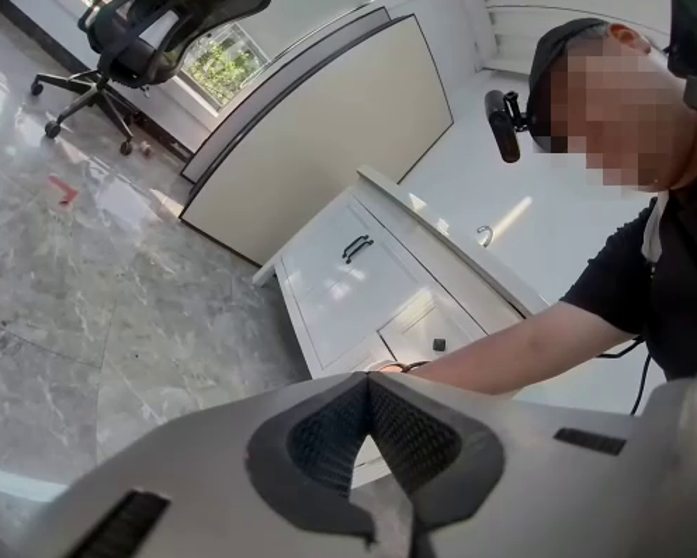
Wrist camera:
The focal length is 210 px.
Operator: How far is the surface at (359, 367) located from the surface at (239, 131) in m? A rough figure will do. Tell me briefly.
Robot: Just about 1.45m.
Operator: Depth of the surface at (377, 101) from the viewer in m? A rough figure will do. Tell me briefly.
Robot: Around 1.03m.
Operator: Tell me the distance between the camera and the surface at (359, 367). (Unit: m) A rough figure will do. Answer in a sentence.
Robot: It's about 0.61m away.
